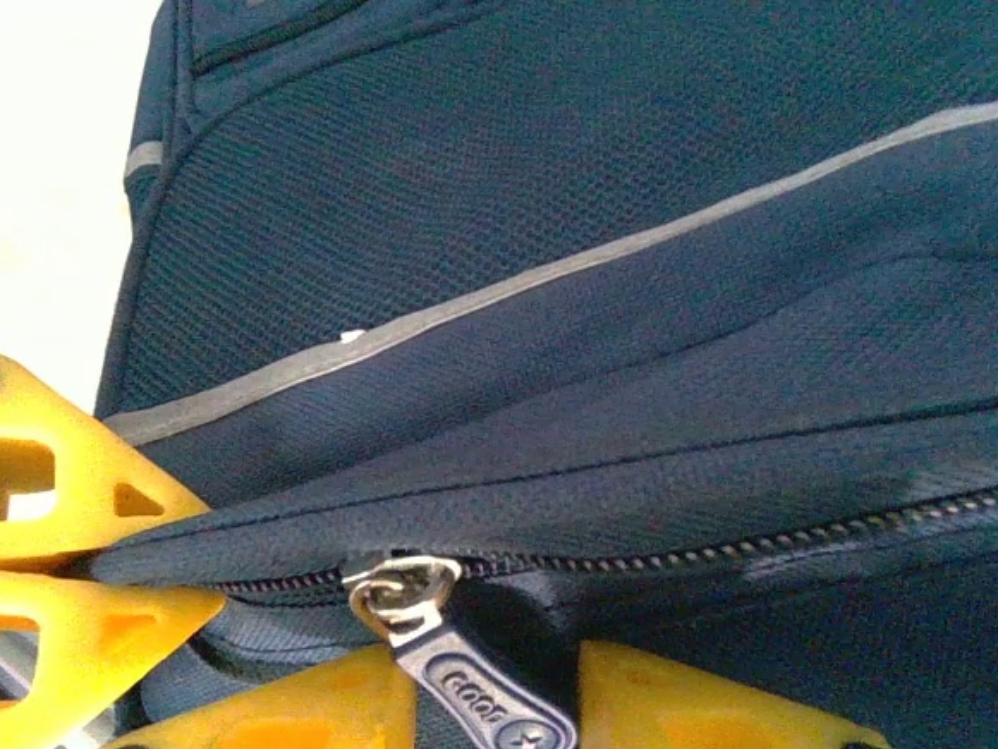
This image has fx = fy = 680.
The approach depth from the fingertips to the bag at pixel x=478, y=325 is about 1.4 in.
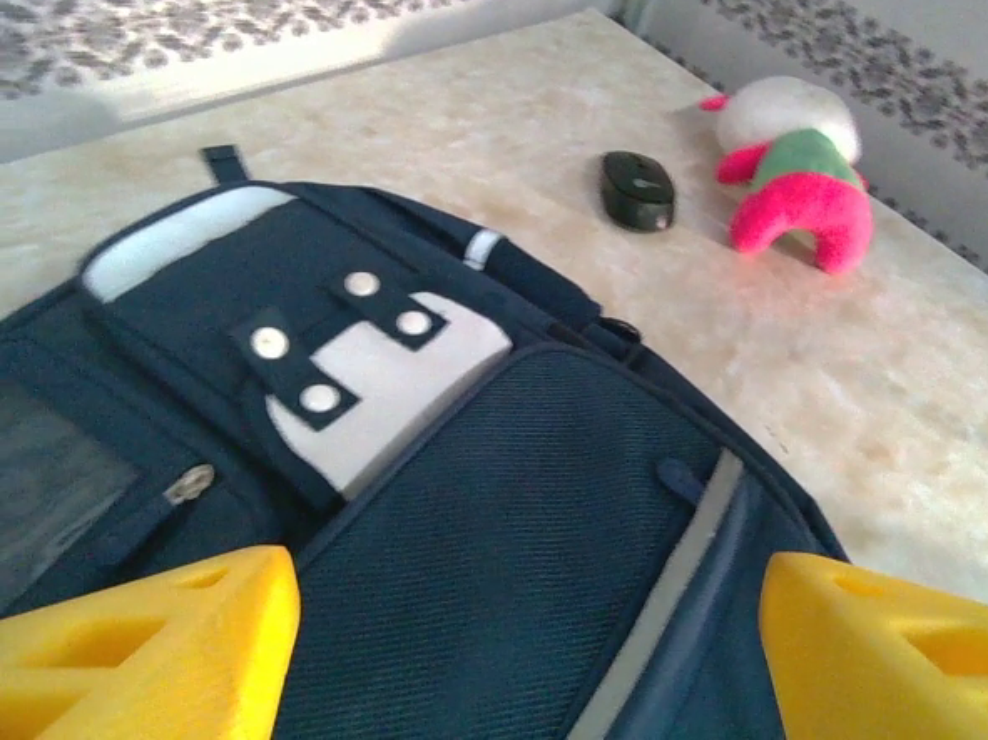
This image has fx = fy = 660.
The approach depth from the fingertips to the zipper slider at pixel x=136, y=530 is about 4.5 in.
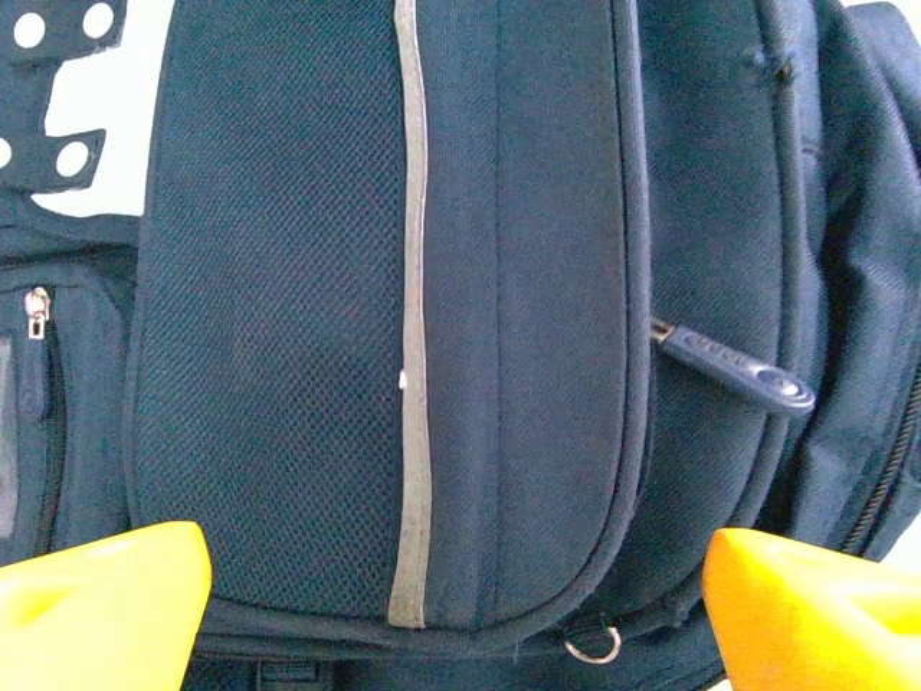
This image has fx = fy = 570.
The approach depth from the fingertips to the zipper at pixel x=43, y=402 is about 4.1 in.
